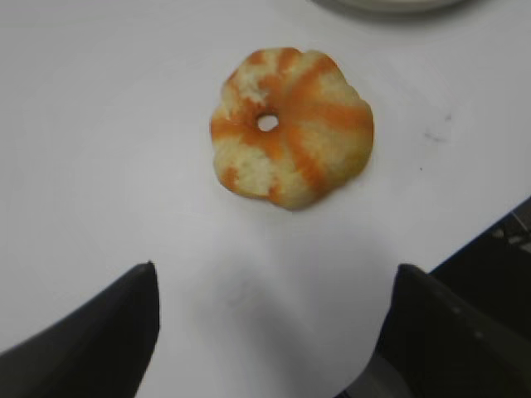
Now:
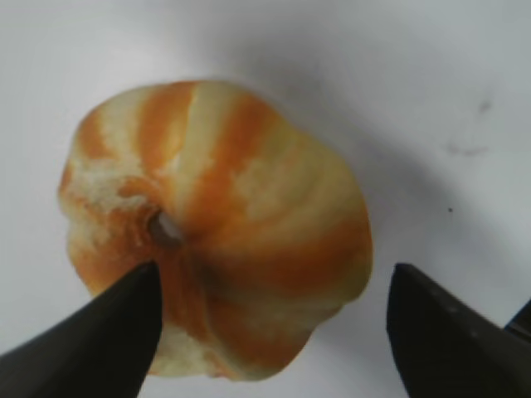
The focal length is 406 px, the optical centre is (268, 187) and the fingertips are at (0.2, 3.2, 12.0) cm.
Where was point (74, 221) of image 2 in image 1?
[224, 100]
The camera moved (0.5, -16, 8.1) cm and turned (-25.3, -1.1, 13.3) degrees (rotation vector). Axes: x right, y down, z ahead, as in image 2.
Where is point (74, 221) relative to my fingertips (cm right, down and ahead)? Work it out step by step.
In image 1: (224, 100)
Lens distortion: small
Without the rotation = (224, 100) rotated by (25.3, 1.1, -13.3) degrees = (176, -105)
Parallax in y = -105 − 221 = -326 px
Pixels from centre = -105 − 187 = -292 px
Depth = (focal length × move down − pixels from centre × move ahead) ÷ parallax = (406 × (-16) − (-292) × 8.1) ÷ (-326) = (-6496 − (-2365.2)) ÷ (-326) = -4130.8 ÷ (-326) = 12.7 cm
Right of the camera = (x − centre x) × depth ÷ focal length = (74 − 268) × 12.7 ÷ 406 = -6.1 cm
Down from the camera = (y − centre y) × depth ÷ focal length = (221 − 187) × 12.7 ÷ 406 = 1.1 cm
Offset = (right, down, depth) − fingertips = (-6.1, 1.1, 12.7) − (0.2, 3.2, 12.0) = (-6.3, -2.1, 0.7) cm
Would closing now pinch that exact spot? no
